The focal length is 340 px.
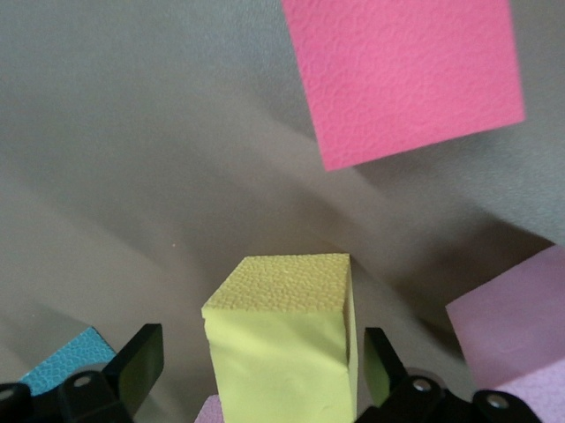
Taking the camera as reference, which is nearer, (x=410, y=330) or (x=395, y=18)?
(x=395, y=18)

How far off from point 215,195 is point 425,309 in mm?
131

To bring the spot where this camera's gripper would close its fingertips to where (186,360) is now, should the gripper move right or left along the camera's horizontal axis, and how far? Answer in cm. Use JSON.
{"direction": "left", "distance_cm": 5.7}

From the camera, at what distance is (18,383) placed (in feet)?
0.34

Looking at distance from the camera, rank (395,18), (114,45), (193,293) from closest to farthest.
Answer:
(395,18), (114,45), (193,293)

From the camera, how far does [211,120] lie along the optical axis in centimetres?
18.2

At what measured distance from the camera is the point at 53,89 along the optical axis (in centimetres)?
19.7

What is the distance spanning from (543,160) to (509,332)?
7.8 cm

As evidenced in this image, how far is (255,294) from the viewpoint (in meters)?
0.15

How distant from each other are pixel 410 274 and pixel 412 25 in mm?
123

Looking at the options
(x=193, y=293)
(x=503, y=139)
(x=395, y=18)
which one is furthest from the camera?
(x=193, y=293)

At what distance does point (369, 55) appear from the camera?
0.10 m

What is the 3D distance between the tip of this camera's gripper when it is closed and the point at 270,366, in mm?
23

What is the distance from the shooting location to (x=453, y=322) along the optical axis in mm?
167

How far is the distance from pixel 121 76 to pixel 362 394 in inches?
9.16

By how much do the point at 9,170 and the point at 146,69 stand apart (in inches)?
4.83

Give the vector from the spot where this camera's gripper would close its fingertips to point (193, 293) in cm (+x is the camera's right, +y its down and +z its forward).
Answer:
(-4.7, -1.3, 5.1)

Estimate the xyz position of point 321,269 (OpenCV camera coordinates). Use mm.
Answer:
(18, 27, 169)

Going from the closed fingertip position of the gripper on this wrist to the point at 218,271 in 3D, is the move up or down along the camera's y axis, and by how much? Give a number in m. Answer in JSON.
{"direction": "up", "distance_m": 0.028}

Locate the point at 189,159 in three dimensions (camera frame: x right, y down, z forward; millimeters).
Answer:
(-53, -31, 191)

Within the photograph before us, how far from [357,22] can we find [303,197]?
0.10m

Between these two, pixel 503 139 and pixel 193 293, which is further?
pixel 193 293

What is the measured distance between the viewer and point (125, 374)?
0.12m

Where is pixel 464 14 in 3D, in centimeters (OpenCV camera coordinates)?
(5.0, -5.6, 9.5)

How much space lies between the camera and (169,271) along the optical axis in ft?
0.71

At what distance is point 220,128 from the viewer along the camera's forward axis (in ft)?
0.60

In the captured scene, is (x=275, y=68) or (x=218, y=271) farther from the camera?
(x=218, y=271)
